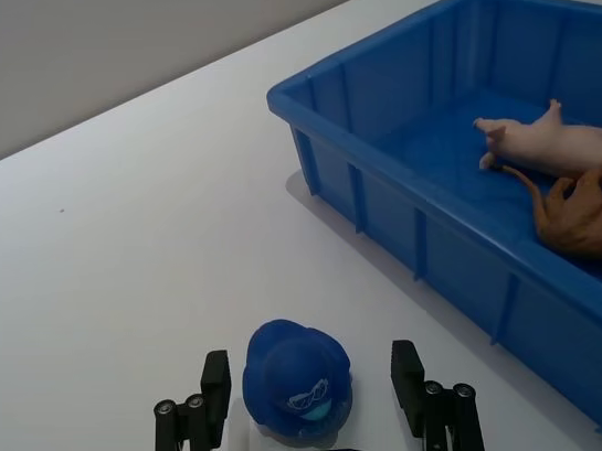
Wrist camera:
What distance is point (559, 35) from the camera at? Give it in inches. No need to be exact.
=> I'd estimate 10 in.
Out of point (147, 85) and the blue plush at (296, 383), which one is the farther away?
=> Point (147, 85) sits farther back.
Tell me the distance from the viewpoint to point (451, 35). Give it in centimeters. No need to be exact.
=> The camera is 29 cm from point (451, 35).
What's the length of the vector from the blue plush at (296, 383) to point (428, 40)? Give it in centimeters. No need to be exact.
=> Looks like 23 cm.
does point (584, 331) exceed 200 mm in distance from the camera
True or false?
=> False.
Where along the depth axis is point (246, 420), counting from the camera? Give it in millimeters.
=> It's 184 mm away.
